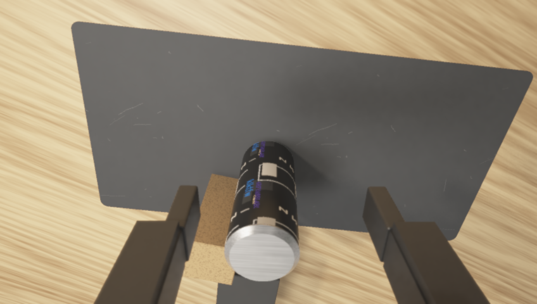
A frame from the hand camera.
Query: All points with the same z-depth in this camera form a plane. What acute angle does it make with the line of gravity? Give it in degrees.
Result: 62
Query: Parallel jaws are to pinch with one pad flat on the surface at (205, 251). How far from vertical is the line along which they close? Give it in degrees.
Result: 0
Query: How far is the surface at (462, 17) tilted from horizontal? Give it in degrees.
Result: 0
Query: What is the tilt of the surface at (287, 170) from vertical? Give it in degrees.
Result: 0
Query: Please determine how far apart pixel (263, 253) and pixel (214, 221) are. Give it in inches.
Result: 3
